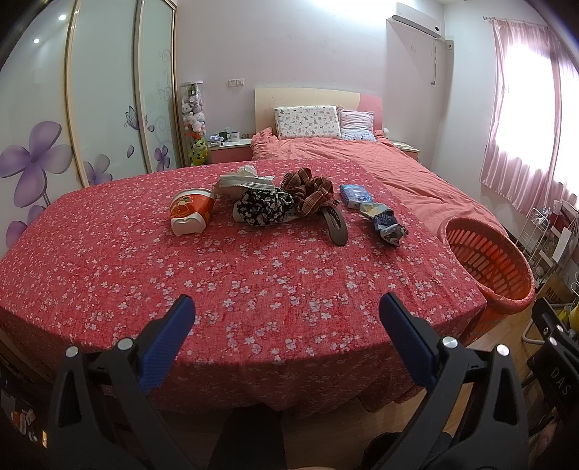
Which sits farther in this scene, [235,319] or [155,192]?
[155,192]

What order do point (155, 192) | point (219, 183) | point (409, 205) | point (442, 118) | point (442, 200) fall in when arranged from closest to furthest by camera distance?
1. point (219, 183)
2. point (155, 192)
3. point (409, 205)
4. point (442, 200)
5. point (442, 118)

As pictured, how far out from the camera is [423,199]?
1.06 metres

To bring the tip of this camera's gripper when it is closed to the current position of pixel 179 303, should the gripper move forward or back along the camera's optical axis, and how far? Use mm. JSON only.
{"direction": "back", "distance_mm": 35}

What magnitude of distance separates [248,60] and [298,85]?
0.62 m

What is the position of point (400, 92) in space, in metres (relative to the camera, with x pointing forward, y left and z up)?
(2.148, -1.434, 1.845)

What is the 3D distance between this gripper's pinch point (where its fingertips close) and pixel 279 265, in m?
0.15

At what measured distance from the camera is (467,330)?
24.1 centimetres

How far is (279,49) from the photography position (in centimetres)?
175.1

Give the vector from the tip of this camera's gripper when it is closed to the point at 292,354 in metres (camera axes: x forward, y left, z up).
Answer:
(0.055, -0.003, -0.075)

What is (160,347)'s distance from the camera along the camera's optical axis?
7.0 cm

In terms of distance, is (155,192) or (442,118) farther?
(442,118)

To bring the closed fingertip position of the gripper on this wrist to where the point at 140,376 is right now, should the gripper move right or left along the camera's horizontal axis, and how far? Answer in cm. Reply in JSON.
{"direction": "left", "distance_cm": 5.2}

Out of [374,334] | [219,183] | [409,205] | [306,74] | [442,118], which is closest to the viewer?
[374,334]

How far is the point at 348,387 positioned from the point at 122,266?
0.37 m

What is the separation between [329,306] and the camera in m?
0.23

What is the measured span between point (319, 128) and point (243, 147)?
790 mm

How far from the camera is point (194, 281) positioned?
0.838ft

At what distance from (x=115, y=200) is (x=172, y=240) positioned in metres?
0.32

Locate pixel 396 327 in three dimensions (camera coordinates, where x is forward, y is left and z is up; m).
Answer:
(0.089, -0.050, -0.042)

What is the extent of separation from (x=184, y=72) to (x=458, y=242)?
268.0 centimetres

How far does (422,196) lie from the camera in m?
1.10

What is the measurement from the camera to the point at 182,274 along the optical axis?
0.26 meters

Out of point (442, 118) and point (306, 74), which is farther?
point (442, 118)

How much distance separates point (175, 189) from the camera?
19.10 inches

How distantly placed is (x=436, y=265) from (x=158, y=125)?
216.9cm

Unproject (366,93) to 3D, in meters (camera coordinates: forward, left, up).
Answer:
(2.141, -0.930, 1.715)
